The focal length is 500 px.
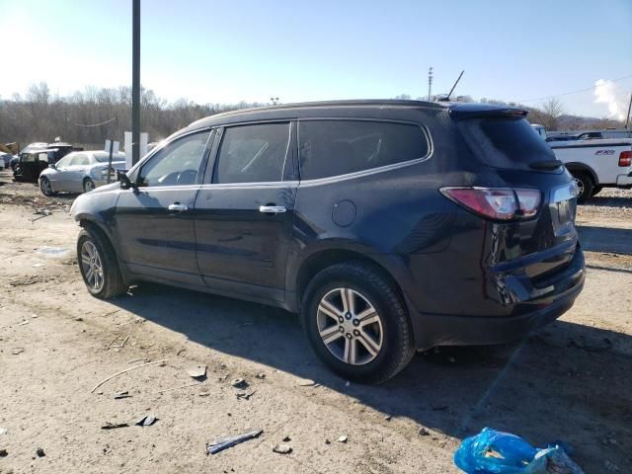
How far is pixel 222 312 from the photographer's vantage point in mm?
4992

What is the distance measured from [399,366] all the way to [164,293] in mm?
3317

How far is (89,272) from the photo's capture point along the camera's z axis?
5602mm

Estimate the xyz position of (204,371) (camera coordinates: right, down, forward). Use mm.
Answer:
(-829, 1005, 3721)

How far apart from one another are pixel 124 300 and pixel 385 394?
11.0 feet

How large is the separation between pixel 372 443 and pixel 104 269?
3703 mm

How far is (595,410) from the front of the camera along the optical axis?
3.05 metres

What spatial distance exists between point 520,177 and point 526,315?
83 centimetres

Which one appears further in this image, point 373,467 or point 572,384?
point 572,384

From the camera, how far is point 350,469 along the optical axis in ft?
8.43

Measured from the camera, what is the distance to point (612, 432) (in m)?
2.81

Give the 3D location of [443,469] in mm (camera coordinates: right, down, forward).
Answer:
(656, 1193, 2559)

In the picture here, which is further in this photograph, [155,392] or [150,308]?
[150,308]

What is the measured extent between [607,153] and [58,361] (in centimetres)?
1295

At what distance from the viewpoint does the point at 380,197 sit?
3.17 meters

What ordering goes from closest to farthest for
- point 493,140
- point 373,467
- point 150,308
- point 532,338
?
point 373,467
point 493,140
point 532,338
point 150,308

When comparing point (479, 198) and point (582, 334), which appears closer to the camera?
point (479, 198)

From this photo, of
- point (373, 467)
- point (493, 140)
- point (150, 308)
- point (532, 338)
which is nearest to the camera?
point (373, 467)

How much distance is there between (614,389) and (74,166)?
1797 cm

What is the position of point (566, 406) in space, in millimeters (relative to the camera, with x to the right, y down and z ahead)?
(1557, 1054, 3104)

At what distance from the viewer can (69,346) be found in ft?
14.0

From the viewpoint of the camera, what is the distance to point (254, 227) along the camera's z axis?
3.86 m

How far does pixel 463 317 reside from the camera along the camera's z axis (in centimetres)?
297
